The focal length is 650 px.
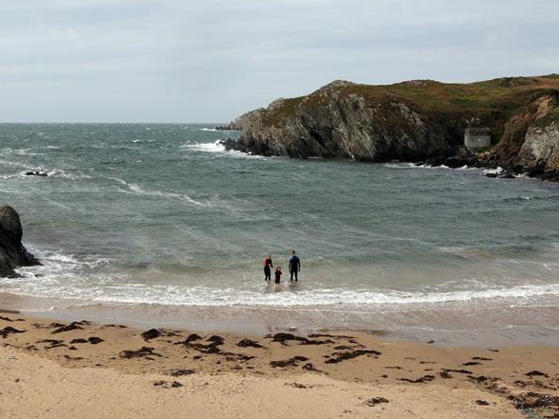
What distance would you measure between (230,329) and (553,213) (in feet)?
121

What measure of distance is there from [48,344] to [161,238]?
19204 mm

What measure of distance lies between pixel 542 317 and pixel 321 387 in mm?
12131

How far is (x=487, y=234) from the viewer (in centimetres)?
4290

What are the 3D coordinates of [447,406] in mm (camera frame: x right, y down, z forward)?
(4168, 4921, 16768)

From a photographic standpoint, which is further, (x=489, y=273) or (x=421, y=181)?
(x=421, y=181)

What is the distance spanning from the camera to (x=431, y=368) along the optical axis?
19.9m

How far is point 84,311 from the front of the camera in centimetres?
2499

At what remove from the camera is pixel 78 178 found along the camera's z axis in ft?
243

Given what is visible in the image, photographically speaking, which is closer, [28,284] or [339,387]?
[339,387]

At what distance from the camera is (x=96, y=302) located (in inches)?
1037

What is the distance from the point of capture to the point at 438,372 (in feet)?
64.0

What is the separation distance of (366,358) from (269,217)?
28.4 m

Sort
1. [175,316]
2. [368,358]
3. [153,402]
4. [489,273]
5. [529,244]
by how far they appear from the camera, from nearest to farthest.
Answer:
[153,402] < [368,358] < [175,316] < [489,273] < [529,244]

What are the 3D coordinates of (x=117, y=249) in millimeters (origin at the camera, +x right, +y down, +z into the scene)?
(-9129, 2290, 36088)

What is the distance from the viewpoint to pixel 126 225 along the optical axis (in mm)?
43767

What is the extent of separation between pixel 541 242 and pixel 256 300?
2163 centimetres

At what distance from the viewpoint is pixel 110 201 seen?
55123 millimetres

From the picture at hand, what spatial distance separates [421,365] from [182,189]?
4831 cm

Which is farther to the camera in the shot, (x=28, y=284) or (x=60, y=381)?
(x=28, y=284)

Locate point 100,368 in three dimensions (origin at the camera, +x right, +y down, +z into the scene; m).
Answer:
(-5.19, 4.60, 18.53)

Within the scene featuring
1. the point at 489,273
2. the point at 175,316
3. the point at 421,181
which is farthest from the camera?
the point at 421,181

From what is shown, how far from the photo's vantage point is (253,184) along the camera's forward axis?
230 feet
